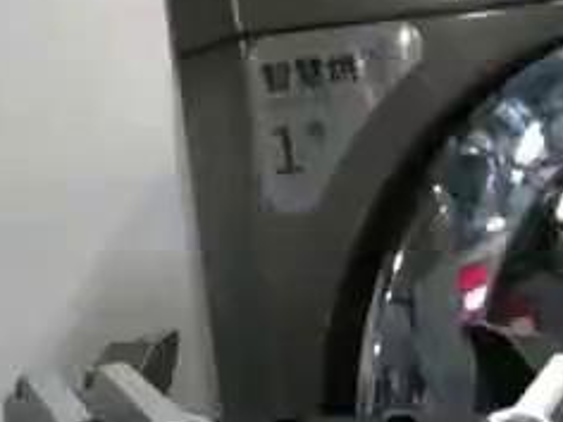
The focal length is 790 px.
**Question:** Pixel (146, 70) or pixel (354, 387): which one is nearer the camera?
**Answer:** pixel (354, 387)

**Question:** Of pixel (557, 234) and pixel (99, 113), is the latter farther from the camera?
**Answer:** yep

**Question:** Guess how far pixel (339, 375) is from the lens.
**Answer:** 0.488 metres

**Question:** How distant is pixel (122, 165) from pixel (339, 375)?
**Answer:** 0.712 metres

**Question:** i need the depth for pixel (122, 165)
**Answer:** 1.128 metres

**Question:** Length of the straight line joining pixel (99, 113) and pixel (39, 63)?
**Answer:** 0.113 metres

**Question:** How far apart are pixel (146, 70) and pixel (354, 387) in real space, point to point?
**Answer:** 0.787 metres

